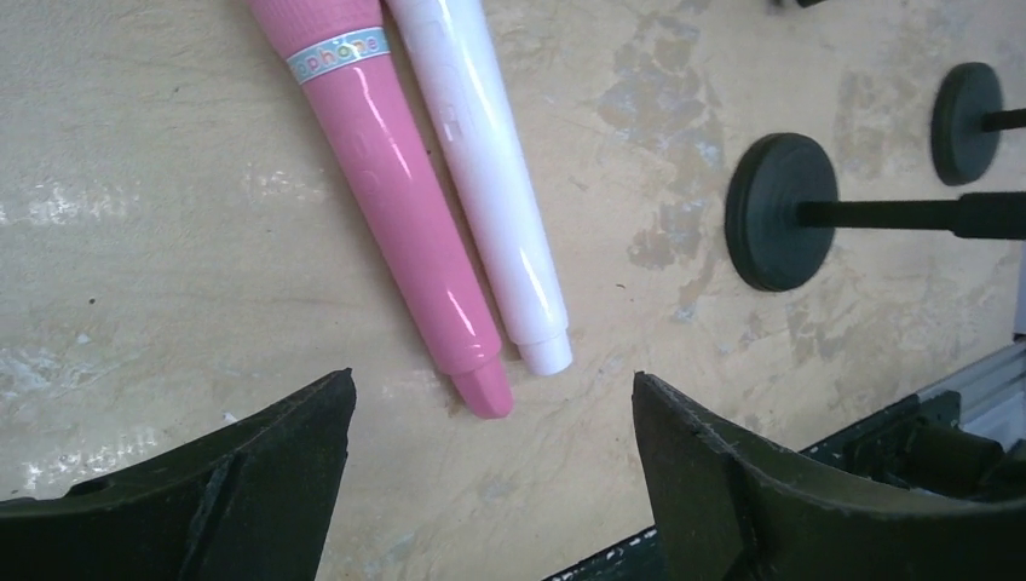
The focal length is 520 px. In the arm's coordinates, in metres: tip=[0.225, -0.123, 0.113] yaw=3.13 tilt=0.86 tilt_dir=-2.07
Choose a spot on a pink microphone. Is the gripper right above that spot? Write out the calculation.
Pink microphone: at (326, 35)
Where the gripper would land: (391, 325)
Gap right in the image: about -0.032 m
Gap up in the image: about 0.109 m
Image right, in the arm's axes = (cos(yaw), sin(yaw)) = (cos(3.13), sin(3.13)) = (-1.000, 0.012)
Image up, in the arm's axes = (-sin(yaw), cos(yaw)) = (-0.012, -1.000)
Move = gap right * image right + gap up * image up = -0.032 * (-1.000, 0.012) + 0.109 * (-0.012, -1.000) = (0.031, -0.109) m
Target = tip + move = (0.225, -0.123) + (0.031, -0.109) = (0.256, -0.232) m
Distance to move = sqrt(0.031^2 + (-0.109)^2) = 0.113 m
Lined up (within 0.02 m)? 0.113 >= 0.02, so no
